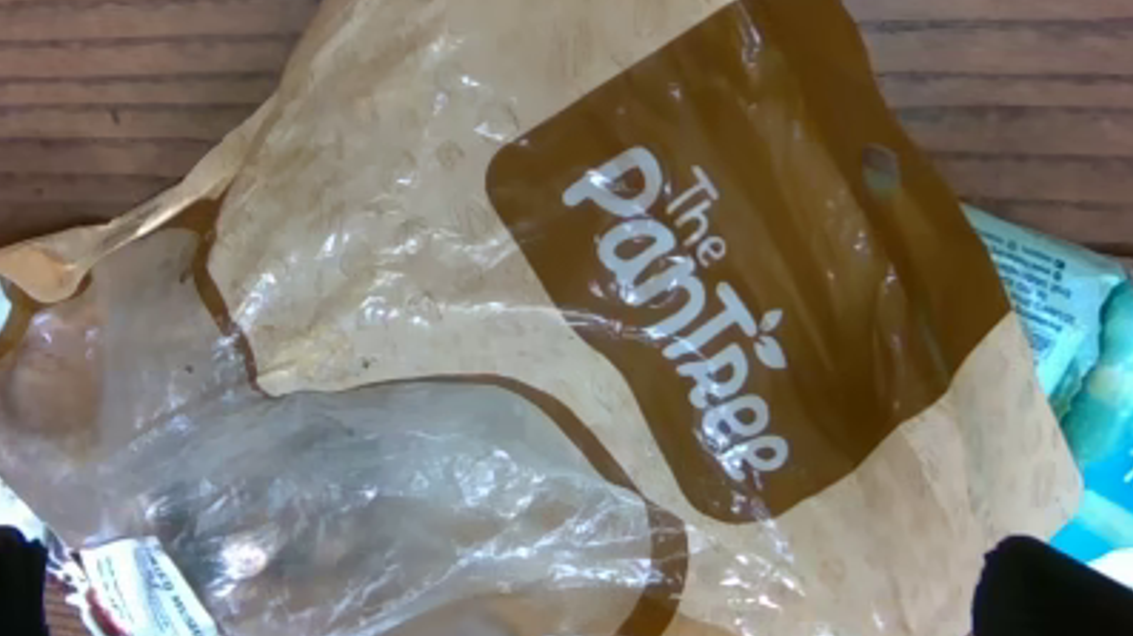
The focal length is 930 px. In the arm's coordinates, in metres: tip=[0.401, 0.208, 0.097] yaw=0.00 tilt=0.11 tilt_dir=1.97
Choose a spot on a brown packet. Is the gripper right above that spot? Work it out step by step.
Brown packet: at (532, 372)
Spot straight below the gripper: (548, 375)
Error right in the picture ≈ -0.003 m
Error up in the picture ≈ -0.001 m
Picture right, in the arm's axes = (cos(yaw), sin(yaw)) = (cos(0.00), sin(0.00)) = (1.000, 0.000)
Picture up, in the arm's axes = (-sin(yaw), cos(yaw)) = (0.000, 1.000)
Move = error right × picture right + error up × picture up = -0.003 × (1.000, 0.000) + (-0.001) × (0.000, 1.000) = (-0.003, -0.001) m
New position = tip + move = (0.401, 0.208) + (-0.003, -0.001) = (0.398, 0.207) m
Length of the move = √((-0.003)² + (-0.001)²) = 0.003 m
Lined up (within 0.02 m)? 0.003 < 0.02, so yes
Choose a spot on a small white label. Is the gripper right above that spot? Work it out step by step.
Small white label: at (146, 597)
Spot straight below the gripper: (548, 375)
Error right in the picture ≈ -0.082 m
Error up in the picture ≈ -0.066 m
Picture right, in the arm's axes = (cos(yaw), sin(yaw)) = (cos(0.00), sin(0.00)) = (1.000, 0.000)
Picture up, in the arm's axes = (-sin(yaw), cos(yaw)) = (0.000, 1.000)
Move = error right × picture right + error up × picture up = -0.082 × (1.000, 0.000) + (-0.066) × (0.000, 1.000) = (-0.082, -0.066) m
New position = tip + move = (0.401, 0.208) + (-0.082, -0.066) = (0.319, 0.142) m
Length of the move = √((-0.082)² + (-0.066)²) = 0.105 m
Lined up (within 0.02 m)? 0.105 ≥ 0.02, so no
